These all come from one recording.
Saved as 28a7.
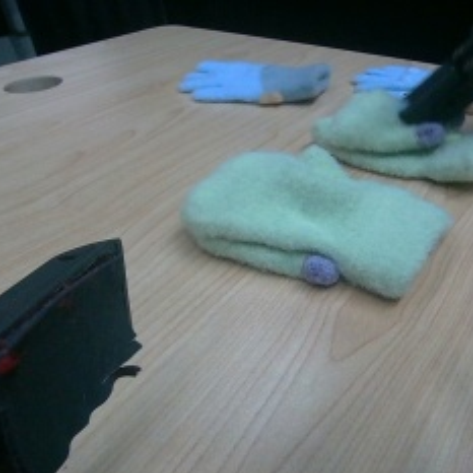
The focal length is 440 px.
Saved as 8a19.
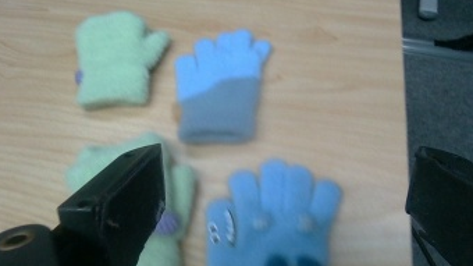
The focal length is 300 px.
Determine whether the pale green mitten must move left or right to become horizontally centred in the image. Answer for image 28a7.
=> left
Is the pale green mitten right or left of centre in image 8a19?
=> left
